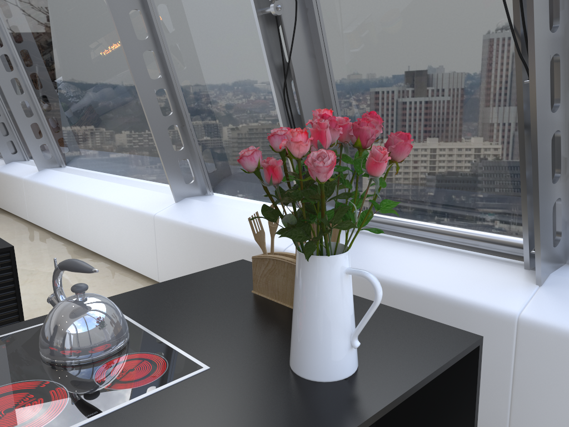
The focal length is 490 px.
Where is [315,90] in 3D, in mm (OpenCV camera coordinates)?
(178, -693, 2787)

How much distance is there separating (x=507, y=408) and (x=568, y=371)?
1.06ft

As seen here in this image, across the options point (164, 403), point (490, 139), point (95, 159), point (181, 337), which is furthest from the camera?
point (95, 159)

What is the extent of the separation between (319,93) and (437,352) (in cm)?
191

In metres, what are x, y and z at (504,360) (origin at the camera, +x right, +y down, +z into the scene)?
(0.90, 0.60, 2.01)

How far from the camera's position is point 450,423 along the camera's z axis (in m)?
1.39

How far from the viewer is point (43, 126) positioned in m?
6.56

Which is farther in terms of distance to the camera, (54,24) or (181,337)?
(54,24)

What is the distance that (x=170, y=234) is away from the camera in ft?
12.7

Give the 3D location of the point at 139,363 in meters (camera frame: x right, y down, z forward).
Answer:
(-0.35, 0.36, 1.19)

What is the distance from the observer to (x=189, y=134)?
13.3 feet

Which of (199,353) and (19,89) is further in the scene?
(19,89)

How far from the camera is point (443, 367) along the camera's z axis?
1.16m

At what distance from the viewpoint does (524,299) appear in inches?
79.4

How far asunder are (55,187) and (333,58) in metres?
4.17

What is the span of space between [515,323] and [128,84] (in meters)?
3.78

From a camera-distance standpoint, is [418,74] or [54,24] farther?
[54,24]

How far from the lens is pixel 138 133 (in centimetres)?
476

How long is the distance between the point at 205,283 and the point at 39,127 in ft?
19.1

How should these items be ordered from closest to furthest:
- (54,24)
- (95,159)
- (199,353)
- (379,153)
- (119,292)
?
1. (379,153)
2. (199,353)
3. (119,292)
4. (54,24)
5. (95,159)

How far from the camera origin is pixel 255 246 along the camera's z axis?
309cm

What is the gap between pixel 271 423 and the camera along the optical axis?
0.96 meters

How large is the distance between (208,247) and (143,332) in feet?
7.01
